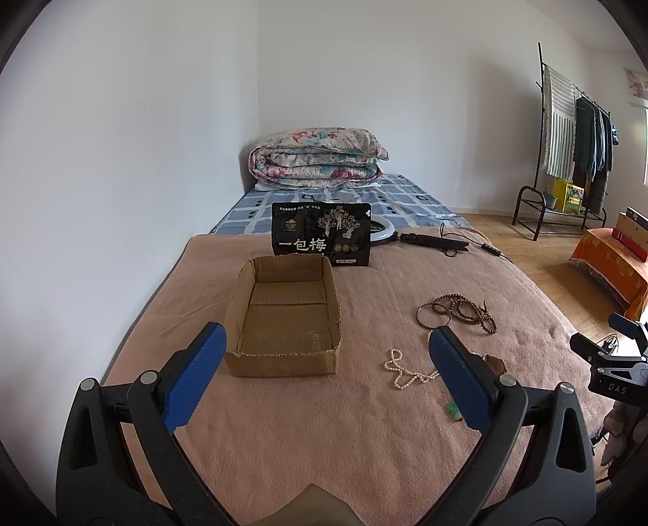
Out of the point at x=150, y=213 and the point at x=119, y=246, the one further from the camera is the point at x=150, y=213.
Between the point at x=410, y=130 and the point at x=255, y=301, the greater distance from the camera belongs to the point at x=410, y=130.
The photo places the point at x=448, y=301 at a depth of 18.4 inches.
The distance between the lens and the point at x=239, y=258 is 25.0 inches.
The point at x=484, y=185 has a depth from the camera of 71.2 inches.
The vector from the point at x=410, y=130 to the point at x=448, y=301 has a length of 61.9 inches.
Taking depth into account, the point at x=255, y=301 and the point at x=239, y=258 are 7.8 inches apart.
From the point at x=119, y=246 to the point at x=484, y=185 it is 93.7 inches.
